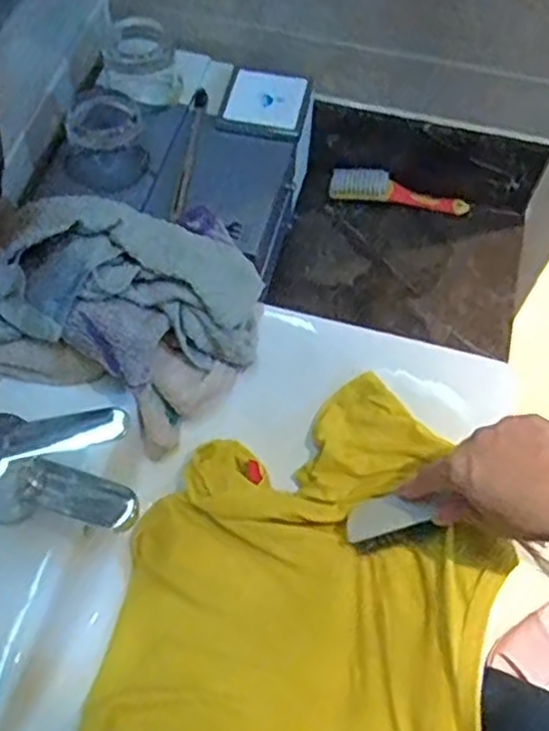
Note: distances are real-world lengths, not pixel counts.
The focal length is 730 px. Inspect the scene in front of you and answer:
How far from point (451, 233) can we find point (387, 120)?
0.487ft

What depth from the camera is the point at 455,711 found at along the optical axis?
0.484 meters

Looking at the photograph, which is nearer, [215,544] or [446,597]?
[446,597]

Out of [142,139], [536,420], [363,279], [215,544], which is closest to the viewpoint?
[536,420]

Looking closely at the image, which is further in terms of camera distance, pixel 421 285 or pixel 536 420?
pixel 421 285

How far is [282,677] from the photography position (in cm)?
53.8

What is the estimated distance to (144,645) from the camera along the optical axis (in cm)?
56.0

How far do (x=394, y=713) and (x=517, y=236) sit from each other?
1.826ft

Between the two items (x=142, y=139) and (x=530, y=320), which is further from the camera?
(x=530, y=320)

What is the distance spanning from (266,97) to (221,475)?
39.7 centimetres

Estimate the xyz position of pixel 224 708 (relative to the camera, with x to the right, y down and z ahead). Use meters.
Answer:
(-0.037, 0.251, 0.523)

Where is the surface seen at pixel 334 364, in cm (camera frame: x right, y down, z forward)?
(5.3, -0.1, 65.3)

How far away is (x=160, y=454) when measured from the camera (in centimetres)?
63.4

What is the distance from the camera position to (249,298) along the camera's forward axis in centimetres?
61.6

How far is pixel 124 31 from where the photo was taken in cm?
74.4

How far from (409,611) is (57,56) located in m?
0.603

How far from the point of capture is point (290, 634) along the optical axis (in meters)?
0.559

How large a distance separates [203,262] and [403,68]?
1.159ft

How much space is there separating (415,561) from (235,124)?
0.459m

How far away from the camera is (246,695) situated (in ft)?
1.736

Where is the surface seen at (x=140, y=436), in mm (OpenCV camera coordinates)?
(-114, 61, 614)

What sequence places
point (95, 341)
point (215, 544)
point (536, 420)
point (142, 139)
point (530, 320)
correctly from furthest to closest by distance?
point (530, 320)
point (142, 139)
point (215, 544)
point (95, 341)
point (536, 420)

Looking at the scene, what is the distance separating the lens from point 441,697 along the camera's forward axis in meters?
0.495
